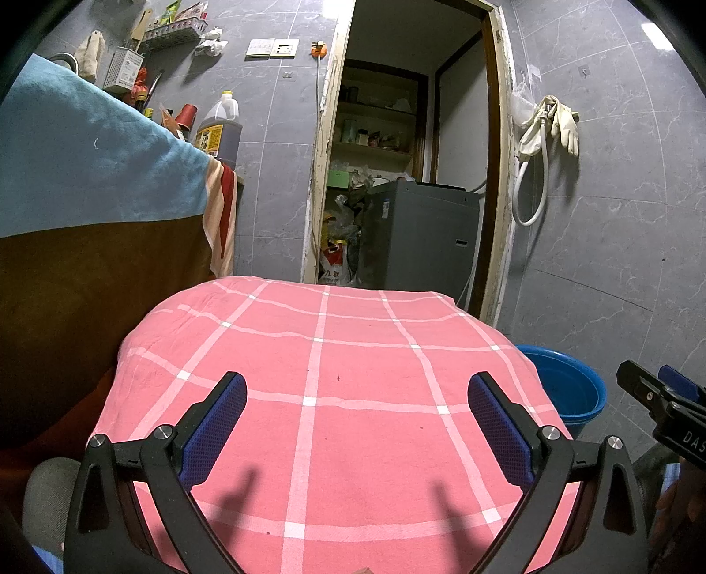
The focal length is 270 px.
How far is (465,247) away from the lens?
1309mm

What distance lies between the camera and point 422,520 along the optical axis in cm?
10.3

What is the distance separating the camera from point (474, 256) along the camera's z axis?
52.47 inches

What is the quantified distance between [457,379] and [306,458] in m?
0.159

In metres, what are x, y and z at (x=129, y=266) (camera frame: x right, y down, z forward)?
(-0.260, -0.036, 0.231)

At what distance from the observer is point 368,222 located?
1.521 meters

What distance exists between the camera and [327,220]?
1.723 meters

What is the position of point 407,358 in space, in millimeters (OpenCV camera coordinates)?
(53, 61, 264)

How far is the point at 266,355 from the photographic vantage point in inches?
9.32

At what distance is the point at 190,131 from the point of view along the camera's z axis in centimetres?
62.5

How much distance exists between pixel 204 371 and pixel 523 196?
112.7 cm

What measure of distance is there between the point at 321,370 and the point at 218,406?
147mm

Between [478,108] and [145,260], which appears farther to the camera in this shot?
[478,108]

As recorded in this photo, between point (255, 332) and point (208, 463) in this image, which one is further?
point (255, 332)

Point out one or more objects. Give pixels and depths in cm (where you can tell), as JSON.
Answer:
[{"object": "grey washing machine", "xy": [419, 239], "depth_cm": 123.8}, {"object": "bucket", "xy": [569, 389], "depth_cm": 42.0}, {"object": "pink checked cloth", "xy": [318, 375], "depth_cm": 21.7}, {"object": "open doorway", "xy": [397, 177]}]

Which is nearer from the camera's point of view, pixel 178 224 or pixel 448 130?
pixel 178 224

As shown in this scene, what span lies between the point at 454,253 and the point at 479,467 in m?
1.283

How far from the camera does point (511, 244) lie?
36.10 inches
